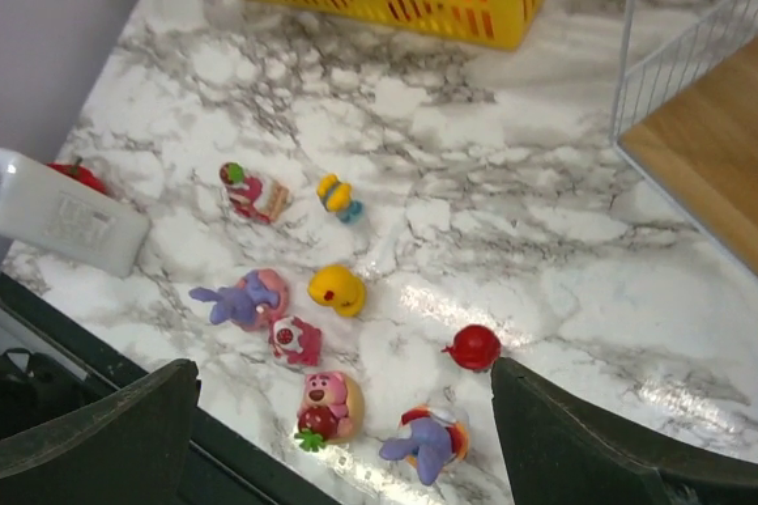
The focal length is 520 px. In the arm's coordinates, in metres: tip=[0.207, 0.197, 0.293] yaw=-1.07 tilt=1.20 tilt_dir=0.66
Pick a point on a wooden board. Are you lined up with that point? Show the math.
Wooden board: pixel (706, 144)
Going straight down, the gripper lands at: (494, 425)
Error right in the picture ~ 0.175 m
Error up in the picture ~ 0.194 m
Picture right, in the arm's axes = (cos(yaw), sin(yaw)) = (cos(-1.07), sin(-1.07)) = (0.480, -0.877)
Picture up, in the arm's axes = (-sin(yaw), cos(yaw)) = (0.877, 0.480)
Move = error right * picture right + error up * picture up = 0.175 * (0.480, -0.877) + 0.194 * (0.877, 0.480) = (0.254, -0.060) m
Target = tip + move = (0.207, 0.197) + (0.254, -0.060) = (0.461, 0.137) m
Distance to move = sqrt(0.254**2 + (-0.060)**2) = 0.261 m
Lined up (within 0.02 m)? 0.261 >= 0.02, so no
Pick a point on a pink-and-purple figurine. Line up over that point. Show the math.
Pink-and-purple figurine: pixel (256, 301)
Going straight down, the gripper lands at: (494, 425)
Error right in the picture ~ -0.201 m
Error up in the picture ~ 0.118 m
Picture right, in the arm's axes = (cos(yaw), sin(yaw)) = (cos(-1.07), sin(-1.07)) = (0.480, -0.877)
Picture up, in the arm's axes = (-sin(yaw), cos(yaw)) = (0.877, 0.480)
Move = error right * picture right + error up * picture up = -0.201 * (0.480, -0.877) + 0.118 * (0.877, 0.480) = (0.007, 0.233) m
Target = tip + move = (0.207, 0.197) + (0.007, 0.233) = (0.214, 0.430) m
Distance to move = sqrt(0.007**2 + 0.233**2) = 0.233 m
Lined up before moving (within 0.02 m)? 0.233 >= 0.02, so no
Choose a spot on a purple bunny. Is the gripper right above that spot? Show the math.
Purple bunny: pixel (428, 444)
Going straight down, the gripper lands at: (494, 425)
Error right in the picture ~ -0.032 m
Error up in the picture ~ -0.014 m
Picture right, in the arm's axes = (cos(yaw), sin(yaw)) = (cos(-1.07), sin(-1.07)) = (0.480, -0.877)
Picture up, in the arm's axes = (-sin(yaw), cos(yaw)) = (0.877, 0.480)
Move = error right * picture right + error up * picture up = -0.032 * (0.480, -0.877) + (-0.014) * (0.877, 0.480) = (-0.028, 0.021) m
Target = tip + move = (0.207, 0.197) + (-0.028, 0.021) = (0.179, 0.218) m
Distance to move = sqrt((-0.028)**2 + 0.021**2) = 0.035 m
Lined up (within 0.02 m)? 0.035 >= 0.02, so no
